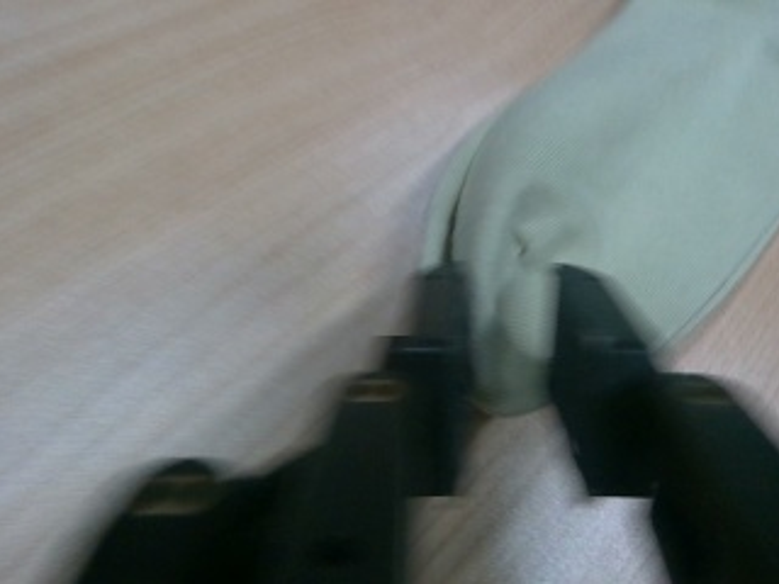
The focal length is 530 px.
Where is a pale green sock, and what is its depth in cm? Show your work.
Position in the image: (631, 176)
Opposite edges: (560, 68), (736, 279)
Size in pixels = sqrt((736 - 560)**2 + (279 - 68)**2) = 275 px
Actual size ~ 7.5 cm
Distance = focal length * actual size / size in pixels = 530 * 7.5 / 275 = 14.5 cm
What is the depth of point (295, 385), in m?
0.118
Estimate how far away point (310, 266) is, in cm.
12.8
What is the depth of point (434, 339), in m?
0.078
